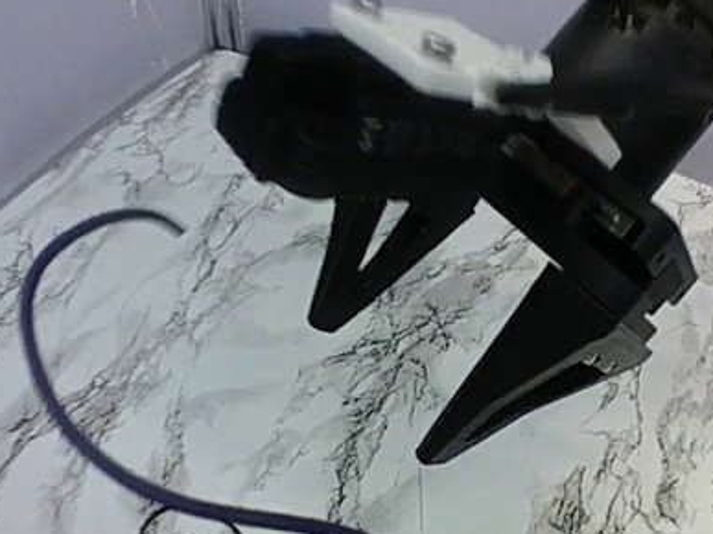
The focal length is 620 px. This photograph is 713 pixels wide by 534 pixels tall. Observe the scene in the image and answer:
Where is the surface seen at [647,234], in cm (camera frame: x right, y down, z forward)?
(7.2, -0.9, 14.3)

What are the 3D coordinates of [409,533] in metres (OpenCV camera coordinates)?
(0.025, 0.129, 0.283)

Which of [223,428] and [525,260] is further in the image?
[525,260]

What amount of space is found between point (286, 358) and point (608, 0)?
264 millimetres

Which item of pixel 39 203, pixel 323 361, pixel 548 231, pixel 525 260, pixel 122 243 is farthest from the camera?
pixel 39 203

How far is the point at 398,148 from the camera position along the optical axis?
4.50 inches

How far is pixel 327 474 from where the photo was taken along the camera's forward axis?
1.010 feet

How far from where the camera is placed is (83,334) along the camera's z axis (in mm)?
381

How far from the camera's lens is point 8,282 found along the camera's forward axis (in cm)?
41.8

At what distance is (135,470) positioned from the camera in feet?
1.024

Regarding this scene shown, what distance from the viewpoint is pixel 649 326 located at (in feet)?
0.537

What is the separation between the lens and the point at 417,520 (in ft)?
0.942

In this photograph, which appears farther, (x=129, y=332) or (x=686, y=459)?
(x=129, y=332)

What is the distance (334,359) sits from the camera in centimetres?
36.0

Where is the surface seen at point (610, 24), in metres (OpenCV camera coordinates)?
(0.073, -0.072, 0.162)

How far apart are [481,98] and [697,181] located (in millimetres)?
483

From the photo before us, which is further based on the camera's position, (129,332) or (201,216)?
(201,216)

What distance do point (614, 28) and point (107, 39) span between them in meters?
0.537

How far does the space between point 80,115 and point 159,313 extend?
288mm

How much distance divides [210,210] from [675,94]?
1.193 feet

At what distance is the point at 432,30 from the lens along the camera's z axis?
4.83 inches

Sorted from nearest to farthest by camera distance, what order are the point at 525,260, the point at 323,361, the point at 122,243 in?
the point at 323,361 → the point at 525,260 → the point at 122,243

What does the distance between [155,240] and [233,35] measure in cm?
35.3
